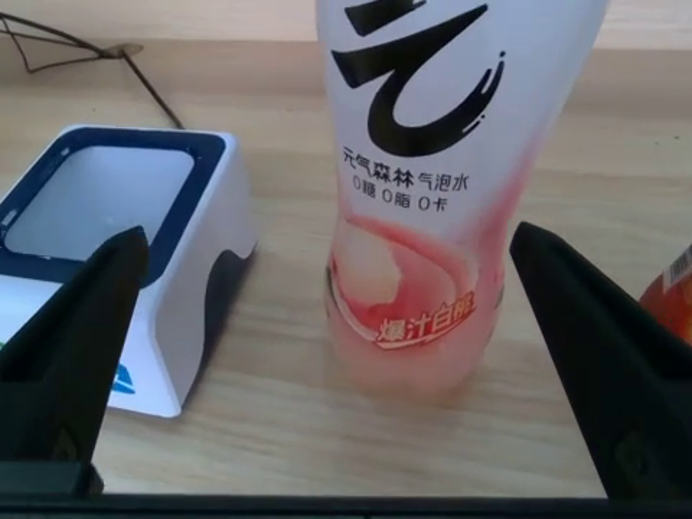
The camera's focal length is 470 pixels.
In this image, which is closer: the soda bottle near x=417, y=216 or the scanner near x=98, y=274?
The scanner.
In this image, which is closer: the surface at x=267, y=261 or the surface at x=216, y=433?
The surface at x=216, y=433.
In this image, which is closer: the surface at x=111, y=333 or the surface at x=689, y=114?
The surface at x=111, y=333.
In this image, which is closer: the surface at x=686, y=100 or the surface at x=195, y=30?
The surface at x=686, y=100.
